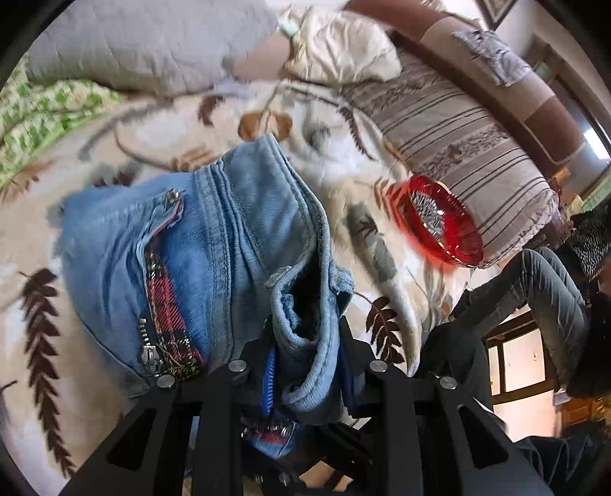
Pixel column 298, row 413 — depth? Roughly is fine. 8 centimetres.
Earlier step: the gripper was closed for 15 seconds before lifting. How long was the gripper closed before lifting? It was closed for 15 seconds.
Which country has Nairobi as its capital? Kenya
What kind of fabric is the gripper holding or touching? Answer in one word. Denim
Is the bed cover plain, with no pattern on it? No, it's patterned.
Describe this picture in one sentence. A dark gripper holds a piece of blue denim with plaid trim and a zipper above a bed with a leaf-patterned cover, with pillows, a shiny red dish and a person's legs also in view.
Estimate, in the real 3D scene, the distance from pixel column 191, row 223 to the jeans at column 199, row 248. Roughly is fine. 2 centimetres.
between the jeans at column 199, row 248 and pixel column 336, row 413 which is further from camera The jeans at column 199, row 248.
